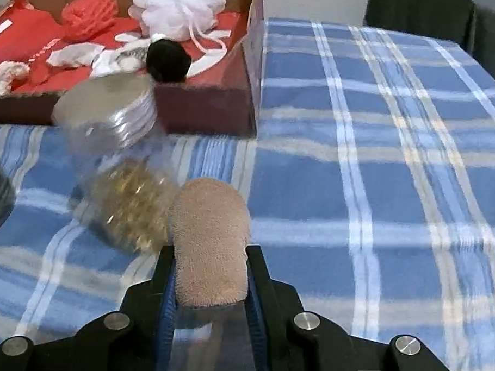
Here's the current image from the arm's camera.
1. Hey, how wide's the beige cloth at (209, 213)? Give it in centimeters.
roughly 2.5 cm
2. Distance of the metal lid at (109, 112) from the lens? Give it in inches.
roughly 4.5 in
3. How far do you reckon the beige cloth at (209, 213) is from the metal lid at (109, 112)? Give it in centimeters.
roughly 5.0 cm
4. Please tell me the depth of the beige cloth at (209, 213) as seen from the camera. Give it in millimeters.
roughly 115 mm
